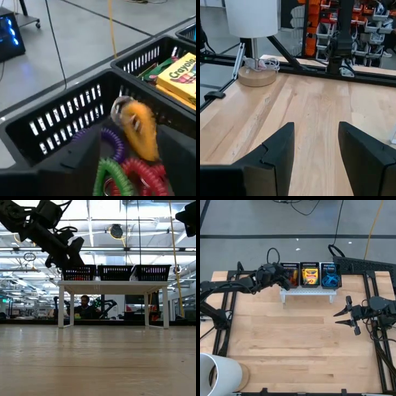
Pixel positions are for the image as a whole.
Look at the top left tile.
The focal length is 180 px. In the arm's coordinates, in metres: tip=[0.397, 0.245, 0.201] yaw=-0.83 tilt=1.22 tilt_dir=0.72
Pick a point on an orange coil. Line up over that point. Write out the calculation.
Orange coil: pixel (140, 129)
Going straight down, the gripper lands at: (122, 168)
Gap right in the picture ≈ 0.017 m
Gap up in the picture ≈ 0.032 m
Picture right, in the arm's axes = (cos(yaw), sin(yaw)) = (cos(-0.83), sin(-0.83)) = (0.675, -0.738)
Picture up, in the arm's axes = (-sin(yaw), cos(yaw)) = (0.738, 0.675)
Move = gap right × picture right + gap up × picture up = 0.017 × (0.675, -0.738) + 0.032 × (0.738, 0.675) = (0.035, 0.009) m
Goal = tip + move = (0.397, 0.245) + (0.035, 0.009) = (0.432, 0.254) m
Length of the move = √(0.035² + 0.009²) = 0.036 m
Lined up already (within 0.02 m)? 0.036 ≥ 0.02, so no
